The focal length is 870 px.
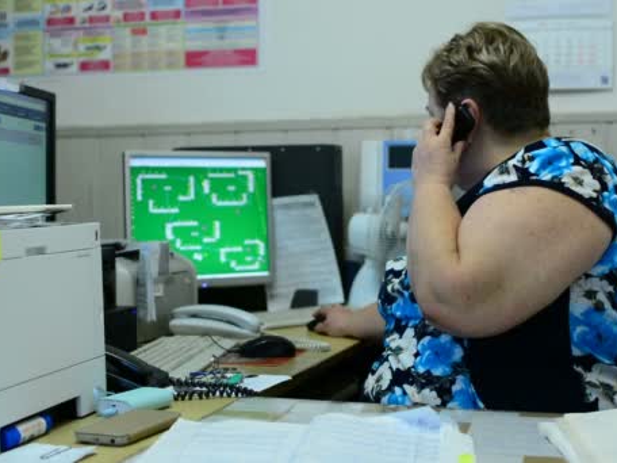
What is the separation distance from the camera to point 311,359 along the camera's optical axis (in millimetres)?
1696

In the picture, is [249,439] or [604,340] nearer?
[249,439]

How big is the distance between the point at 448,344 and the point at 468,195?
0.24 meters

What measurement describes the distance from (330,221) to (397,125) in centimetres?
34

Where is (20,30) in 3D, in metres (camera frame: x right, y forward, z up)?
(-0.94, 2.85, 0.66)

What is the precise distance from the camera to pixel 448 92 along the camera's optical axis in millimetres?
1481

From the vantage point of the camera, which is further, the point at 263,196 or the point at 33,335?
the point at 263,196

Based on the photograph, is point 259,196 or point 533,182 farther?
point 259,196

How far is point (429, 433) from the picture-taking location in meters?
1.03

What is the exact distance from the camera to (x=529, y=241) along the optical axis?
3.98ft

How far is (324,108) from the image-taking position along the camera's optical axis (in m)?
2.60

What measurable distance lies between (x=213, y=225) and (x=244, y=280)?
0.17m

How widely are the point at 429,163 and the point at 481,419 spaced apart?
18.8 inches

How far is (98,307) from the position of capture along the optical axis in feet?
3.95

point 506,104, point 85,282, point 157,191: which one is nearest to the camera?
point 85,282

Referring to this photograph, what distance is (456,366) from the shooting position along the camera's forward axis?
138 cm

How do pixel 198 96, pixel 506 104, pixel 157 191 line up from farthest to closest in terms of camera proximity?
1. pixel 198 96
2. pixel 157 191
3. pixel 506 104

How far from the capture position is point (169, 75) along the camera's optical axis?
2.73 metres

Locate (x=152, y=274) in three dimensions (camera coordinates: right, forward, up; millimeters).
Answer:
(-336, 1867, -92)

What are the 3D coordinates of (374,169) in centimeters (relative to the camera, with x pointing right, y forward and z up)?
(18, 244, 17)

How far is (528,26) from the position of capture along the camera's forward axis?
242 centimetres

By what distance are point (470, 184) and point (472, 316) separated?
34cm

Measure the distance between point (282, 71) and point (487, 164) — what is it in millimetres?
1276
